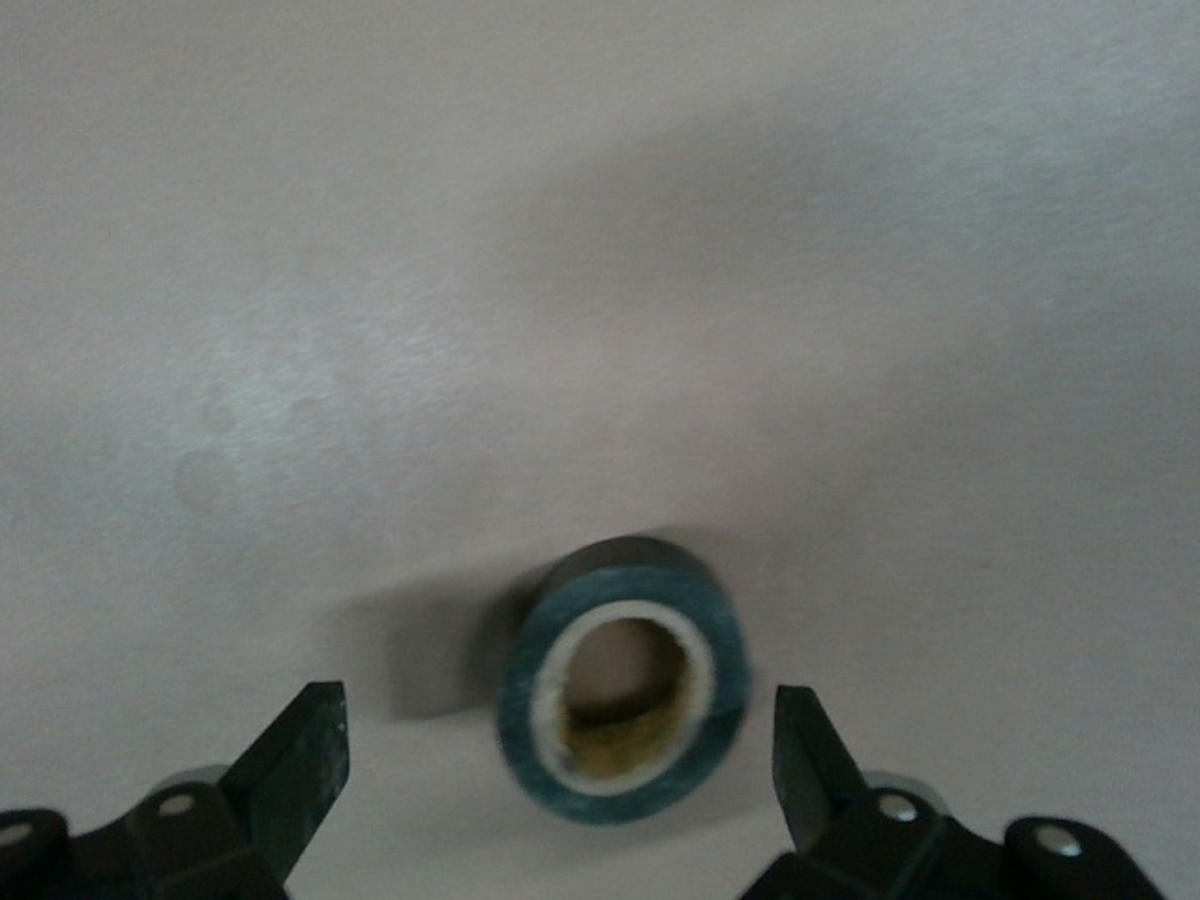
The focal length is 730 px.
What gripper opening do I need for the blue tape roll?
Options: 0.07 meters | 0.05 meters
0.05 meters
